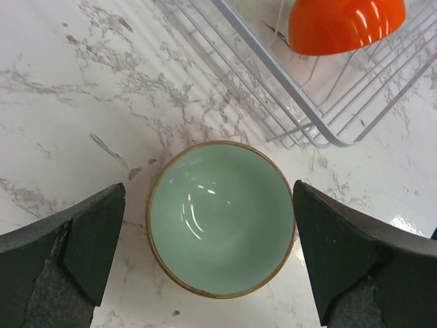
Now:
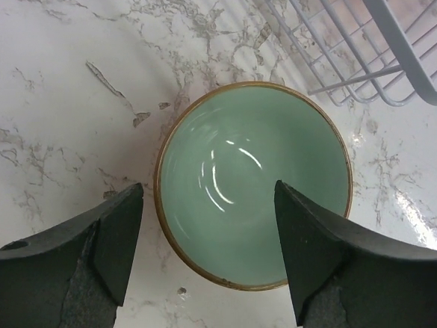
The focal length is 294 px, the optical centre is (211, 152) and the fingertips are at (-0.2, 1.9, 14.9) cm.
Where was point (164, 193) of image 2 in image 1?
[154, 228]
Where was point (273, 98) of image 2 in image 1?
[230, 151]
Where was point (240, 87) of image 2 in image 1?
[206, 144]
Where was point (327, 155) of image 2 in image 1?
[276, 190]
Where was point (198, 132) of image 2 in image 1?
[178, 180]
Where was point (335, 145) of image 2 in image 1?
[280, 181]
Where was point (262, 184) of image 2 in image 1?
[231, 216]
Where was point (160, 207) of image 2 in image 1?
[150, 238]
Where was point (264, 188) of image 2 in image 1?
[233, 220]
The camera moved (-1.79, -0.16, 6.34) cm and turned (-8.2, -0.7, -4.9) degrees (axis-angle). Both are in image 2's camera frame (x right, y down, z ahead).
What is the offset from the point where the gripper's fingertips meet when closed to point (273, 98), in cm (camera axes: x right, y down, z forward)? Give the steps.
Same point in image 1: (230, 151)
Lens distortion: small
Without the rotation = (230, 151) rotated by (8.2, 0.7, 4.9) degrees = (236, 110)
Parallax in x = 236 - 273 = -37 px
Pixels from centre = 236 - 211 = 25 px
Depth = (focal length * move right - pixels from centre * move ahead) / parallax = (294 * (-1.79) - 25 * 6.34) / (-37) = (-526.26 - 158.5) / (-37) = -684.76 / (-37) = 18.5 cm
Right of the camera = (x - centre x) * depth / focal length = (273 - 211) * 18.5 / 294 = 3.9 cm
Down from the camera = (y - centre y) * depth / focal length = (98 - 152) * 18.5 / 294 = -3.4 cm
Offset = (right, down, depth) - fingertips = (3.9, -3.4, 18.5) - (-0.2, 1.9, 14.9) = (4.1, -5.3, 3.6) cm
Would closing now pinch that exact spot? no
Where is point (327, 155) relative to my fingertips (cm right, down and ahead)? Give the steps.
Same point in image 1: (276, 190)
Lens distortion: small
Without the rotation = (276, 190) rotated by (8.2, 0.7, 4.9) degrees = (277, 153)
Parallax in x = 277 - 327 = -50 px
Pixels from centre = 277 - 211 = 66 px
Depth = (focal length * move right - pixels from centre * move ahead) / parallax = (294 * (-1.79) - 66 * 6.34) / (-50) = (-526.26 - 418.44) / (-50) = -944.7 / (-50) = 18.9 cm
Right of the camera = (x - centre x) * depth / focal length = (327 - 211) * 18.9 / 294 = 7.5 cm
Down from the camera = (y - centre y) * depth / focal length = (155 - 152) * 18.9 / 294 = 0.2 cm
Offset = (right, down, depth) - fingertips = (7.5, 0.2, 18.9) - (-0.2, 1.9, 14.9) = (7.7, -1.7, 4.0) cm
Would closing now pinch that exact spot? no
